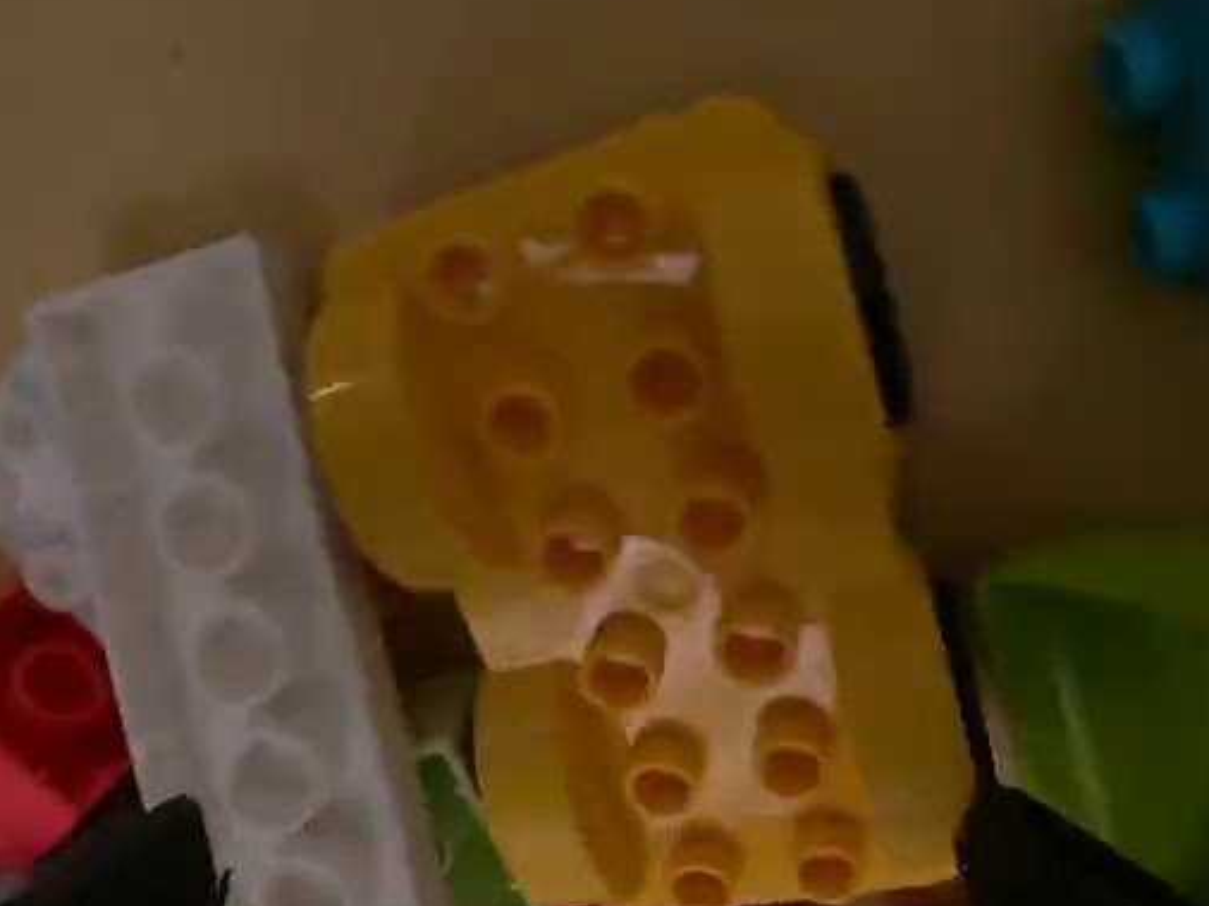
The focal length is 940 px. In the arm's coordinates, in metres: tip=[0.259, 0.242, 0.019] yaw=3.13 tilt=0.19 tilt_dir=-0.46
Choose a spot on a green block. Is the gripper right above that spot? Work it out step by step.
Green block: at (467, 842)
Going straight down, the gripper lands at: (618, 744)
Gap right in the image: about -0.019 m
Gap up in the image: about -0.015 m
Image right, in the arm's axes = (cos(yaw), sin(yaw)) = (cos(3.13), sin(3.13)) = (-1.000, 0.012)
Image up, in the arm's axes = (-sin(yaw), cos(yaw)) = (-0.012, -1.000)
Move = gap right * image right + gap up * image up = -0.019 * (-1.000, 0.012) + (-0.015) * (-0.012, -1.000) = (0.019, 0.015) m
Goal = tip + move = (0.259, 0.242) + (0.019, 0.015) = (0.278, 0.257) m
Distance to move = sqrt(0.019^2 + 0.015^2) = 0.024 m
Lined up (within 0.02 m)? 0.024 >= 0.02, so no
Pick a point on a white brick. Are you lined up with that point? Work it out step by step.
White brick: at (240, 653)
Going straight down, the gripper lands at: (618, 744)
Gap right in the image: about -0.048 m
Gap up in the image: about 0.007 m
Image right, in the arm's axes = (cos(yaw), sin(yaw)) = (cos(3.13), sin(3.13)) = (-1.000, 0.012)
Image up, in the arm's axes = (-sin(yaw), cos(yaw)) = (-0.012, -1.000)
Move = gap right * image right + gap up * image up = -0.048 * (-1.000, 0.012) + 0.007 * (-0.012, -1.000) = (0.048, -0.008) m
Goal = tip + move = (0.259, 0.242) + (0.048, -0.008) = (0.307, 0.234) m
Distance to move = sqrt(0.048^2 + (-0.008)^2) = 0.049 m
Lined up (within 0.02 m)? 0.049 >= 0.02, so no
